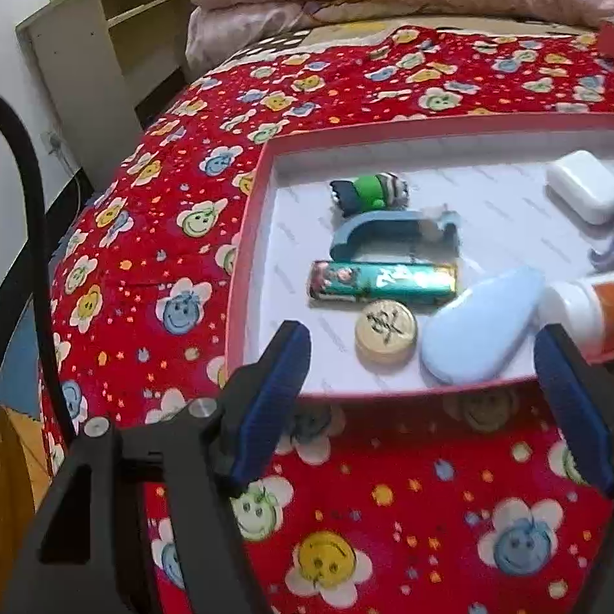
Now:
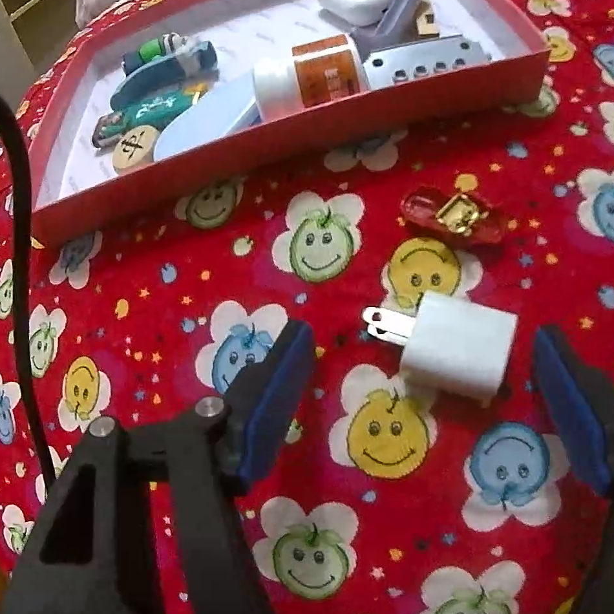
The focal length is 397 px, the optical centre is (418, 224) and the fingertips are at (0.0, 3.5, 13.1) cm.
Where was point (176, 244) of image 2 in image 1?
[450, 443]
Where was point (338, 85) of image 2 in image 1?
out of view
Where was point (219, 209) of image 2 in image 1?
[496, 416]
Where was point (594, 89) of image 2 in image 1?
out of view
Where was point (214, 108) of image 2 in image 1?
[487, 311]
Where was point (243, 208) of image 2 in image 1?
[519, 417]
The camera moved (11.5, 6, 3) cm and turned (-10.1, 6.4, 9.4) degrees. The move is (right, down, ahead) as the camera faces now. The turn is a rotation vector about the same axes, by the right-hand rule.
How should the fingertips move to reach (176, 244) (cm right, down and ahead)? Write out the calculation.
Match in image 1: (450, 443)
Lens distortion: too large to triangulate
Depth ≈ 14.9 cm
Right of the camera ≈ -10.5 cm
Down from the camera ≈ 0.9 cm
Offset = (right, down, depth) − fingertips = (-10.5, 0.9, 14.9) − (0.0, 3.5, 13.1) = (-10.5, -2.6, 1.8) cm
Would the fingertips close on that exact spot? no
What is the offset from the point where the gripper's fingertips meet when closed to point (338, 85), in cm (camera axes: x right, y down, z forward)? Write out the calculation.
Match in image 1: out of view, so can't triangulate
Depth ≈ 14.5 cm
Right of the camera ≈ -3.1 cm
Down from the camera ≈ -5.4 cm
Offset = (right, down, depth) − fingertips = (-3.1, -5.4, 14.5) − (0.0, 3.5, 13.1) = (-3.1, -8.9, 1.4) cm
Would the fingertips close on that exact spot? no
